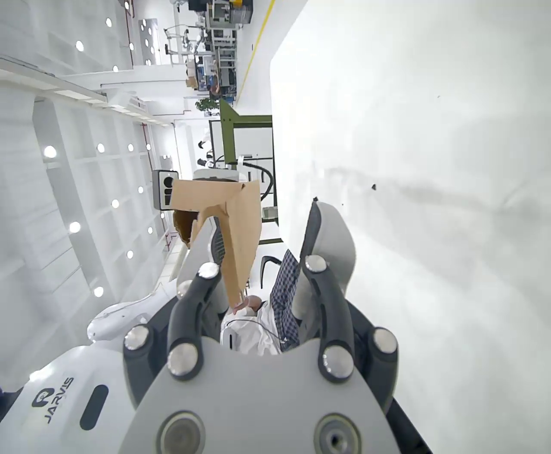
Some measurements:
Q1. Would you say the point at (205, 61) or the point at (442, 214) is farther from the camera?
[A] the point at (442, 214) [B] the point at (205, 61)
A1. [B]

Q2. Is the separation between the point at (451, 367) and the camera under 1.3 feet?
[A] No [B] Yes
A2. [B]

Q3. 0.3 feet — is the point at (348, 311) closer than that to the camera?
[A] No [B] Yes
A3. [B]

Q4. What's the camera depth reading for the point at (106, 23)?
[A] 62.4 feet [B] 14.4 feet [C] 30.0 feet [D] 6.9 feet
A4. [B]

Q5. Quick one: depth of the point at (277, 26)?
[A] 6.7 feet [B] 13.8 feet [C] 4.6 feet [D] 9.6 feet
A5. [A]

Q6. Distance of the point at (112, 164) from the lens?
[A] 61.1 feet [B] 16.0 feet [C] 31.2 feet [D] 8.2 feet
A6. [B]

